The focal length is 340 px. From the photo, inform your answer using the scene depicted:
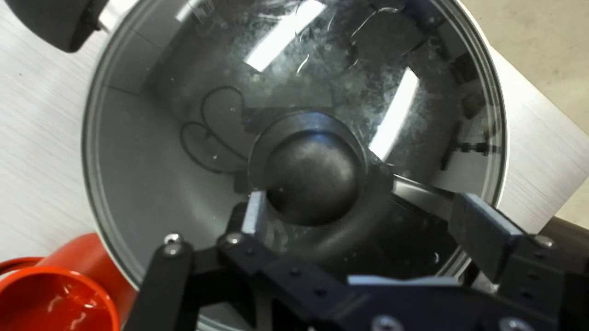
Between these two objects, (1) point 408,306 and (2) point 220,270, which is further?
(2) point 220,270

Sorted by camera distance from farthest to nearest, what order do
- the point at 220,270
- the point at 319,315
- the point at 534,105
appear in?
the point at 534,105 > the point at 220,270 > the point at 319,315

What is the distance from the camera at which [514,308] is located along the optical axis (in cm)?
7.7

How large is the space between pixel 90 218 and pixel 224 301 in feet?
0.816

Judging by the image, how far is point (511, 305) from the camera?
3.08 inches

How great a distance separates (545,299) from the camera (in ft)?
0.273

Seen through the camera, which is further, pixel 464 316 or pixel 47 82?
pixel 47 82

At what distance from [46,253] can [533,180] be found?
471mm

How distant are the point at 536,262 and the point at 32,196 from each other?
1.181 feet

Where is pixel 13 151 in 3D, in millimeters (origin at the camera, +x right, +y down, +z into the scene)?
(-240, -13, 288)

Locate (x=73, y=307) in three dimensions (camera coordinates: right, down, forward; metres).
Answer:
(-0.198, 0.126, 0.302)

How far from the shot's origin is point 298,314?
0.273 ft

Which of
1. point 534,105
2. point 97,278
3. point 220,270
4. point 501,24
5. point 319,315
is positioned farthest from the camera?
point 501,24

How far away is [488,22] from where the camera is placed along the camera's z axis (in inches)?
47.17

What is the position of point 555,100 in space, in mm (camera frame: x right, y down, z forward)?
(979, -248, 1272)

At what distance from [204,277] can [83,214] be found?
0.254 meters

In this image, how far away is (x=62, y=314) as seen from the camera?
0.295 metres

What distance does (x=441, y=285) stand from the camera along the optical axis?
97 mm

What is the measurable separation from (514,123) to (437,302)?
306 mm

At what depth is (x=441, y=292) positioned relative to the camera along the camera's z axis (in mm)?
94

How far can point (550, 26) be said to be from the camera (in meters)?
1.230

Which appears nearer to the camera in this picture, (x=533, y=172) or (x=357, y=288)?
(x=357, y=288)

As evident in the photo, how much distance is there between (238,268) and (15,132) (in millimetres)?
291
